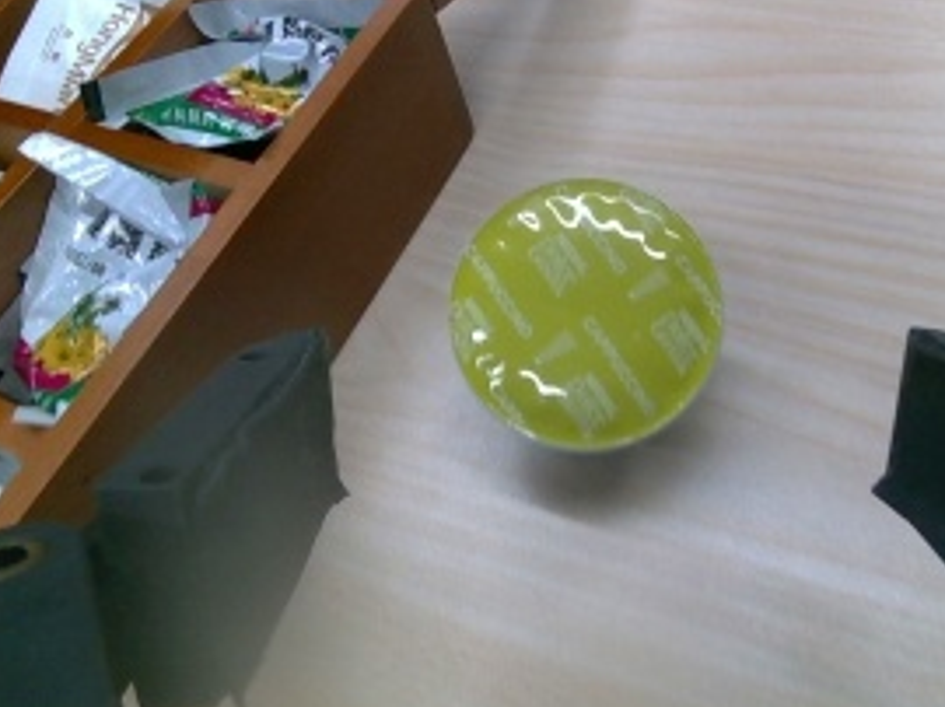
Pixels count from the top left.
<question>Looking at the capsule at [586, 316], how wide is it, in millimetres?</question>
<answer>About 53 millimetres.</answer>
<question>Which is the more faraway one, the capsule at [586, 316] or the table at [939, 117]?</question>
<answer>The table.</answer>
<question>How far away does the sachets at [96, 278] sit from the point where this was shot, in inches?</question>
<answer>About 6.7 inches.</answer>
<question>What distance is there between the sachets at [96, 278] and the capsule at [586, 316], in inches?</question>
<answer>About 4.4 inches.</answer>
